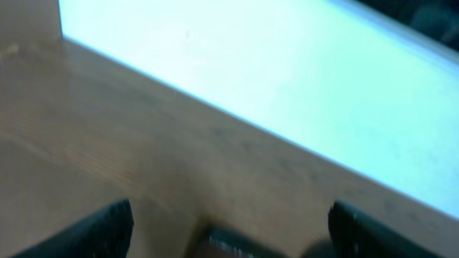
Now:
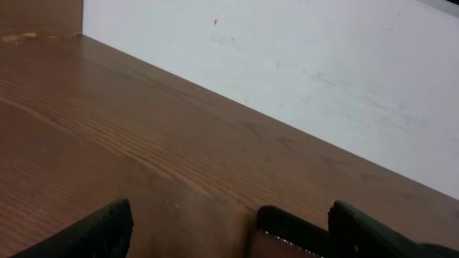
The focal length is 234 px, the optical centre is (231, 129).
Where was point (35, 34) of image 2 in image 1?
[17, 48]
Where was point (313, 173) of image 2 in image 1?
[267, 178]
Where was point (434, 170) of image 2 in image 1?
[379, 169]
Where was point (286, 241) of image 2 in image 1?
[226, 245]
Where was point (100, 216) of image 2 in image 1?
on the gripper
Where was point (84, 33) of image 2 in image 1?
[64, 37]
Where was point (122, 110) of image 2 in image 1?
[103, 129]
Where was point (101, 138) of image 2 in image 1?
[85, 164]
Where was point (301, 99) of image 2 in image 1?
[267, 106]
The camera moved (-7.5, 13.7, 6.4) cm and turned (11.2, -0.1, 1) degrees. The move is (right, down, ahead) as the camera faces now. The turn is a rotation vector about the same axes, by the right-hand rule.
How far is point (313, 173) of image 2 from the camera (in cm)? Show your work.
Same point in image 1: (267, 178)
Lens distortion: small
Without the rotation = (267, 178) rotated by (-11.2, 0.1, -1) degrees = (271, 228)
Shift in y = 228 - 173 = 55 px
Pixels from centre = 228 - 129 = 99 px
Depth = (focal length * move down - pixels from centre * move ahead) / shift = (234 * 13.7 - 99 * 6.4) / 55 = (3205.8 - 633.6) / 55 = 2572.2 / 55 = 46.8 cm
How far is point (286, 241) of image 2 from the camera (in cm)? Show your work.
Same point in image 1: (226, 245)
Lens distortion: small
Without the rotation = (226, 245) rotated by (-11.2, 0.1, -1) degrees = (229, 309)
Shift in y = 309 - 241 = 68 px
Pixels from centre = 309 - 129 = 180 px
Depth = (focal length * move down - pixels from centre * move ahead) / shift = (234 * 13.7 - 180 * 6.4) / 68 = (3205.8 - 1152) / 68 = 2053.8 / 68 = 30.2 cm
